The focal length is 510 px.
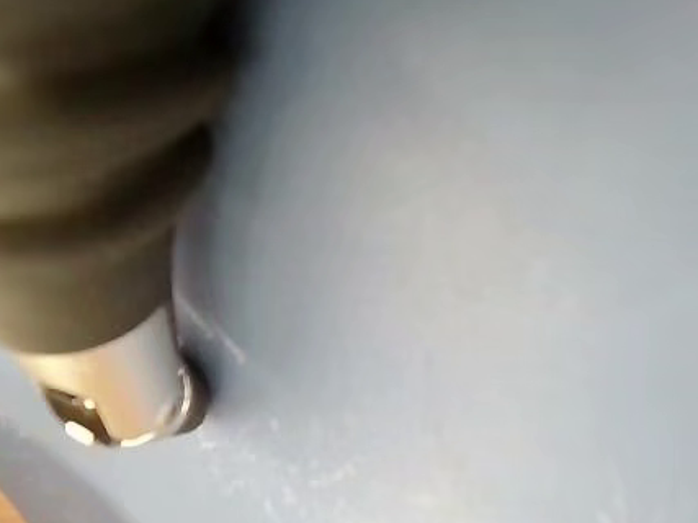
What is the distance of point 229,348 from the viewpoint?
0.339 feet

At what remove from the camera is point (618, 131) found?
0.227ft

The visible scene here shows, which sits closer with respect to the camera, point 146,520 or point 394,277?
point 394,277

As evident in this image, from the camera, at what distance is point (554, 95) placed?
0.070 metres

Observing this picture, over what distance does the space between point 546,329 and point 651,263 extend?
0.048 ft

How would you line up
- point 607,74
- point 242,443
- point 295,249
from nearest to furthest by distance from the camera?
point 607,74 → point 295,249 → point 242,443

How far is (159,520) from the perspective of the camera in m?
0.137

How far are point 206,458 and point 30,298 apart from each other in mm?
70

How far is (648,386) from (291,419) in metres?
0.060

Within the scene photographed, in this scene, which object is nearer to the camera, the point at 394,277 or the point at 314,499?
the point at 394,277

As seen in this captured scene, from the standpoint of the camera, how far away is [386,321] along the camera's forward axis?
8.8cm

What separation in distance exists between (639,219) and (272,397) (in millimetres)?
68

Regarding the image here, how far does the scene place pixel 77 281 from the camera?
0.066m

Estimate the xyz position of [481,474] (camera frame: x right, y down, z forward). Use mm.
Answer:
(22, 37, 91)

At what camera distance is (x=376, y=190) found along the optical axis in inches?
3.17

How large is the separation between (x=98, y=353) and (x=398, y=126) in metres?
0.057

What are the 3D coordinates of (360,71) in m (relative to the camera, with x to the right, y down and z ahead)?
(0.001, -0.025, 0.075)

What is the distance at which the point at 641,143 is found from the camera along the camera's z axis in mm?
69

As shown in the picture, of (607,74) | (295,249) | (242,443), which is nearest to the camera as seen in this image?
(607,74)

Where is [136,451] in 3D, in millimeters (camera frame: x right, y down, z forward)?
(-56, 50, 126)

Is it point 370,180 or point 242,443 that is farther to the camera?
point 242,443

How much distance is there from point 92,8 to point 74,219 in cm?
2.4

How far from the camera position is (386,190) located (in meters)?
0.080
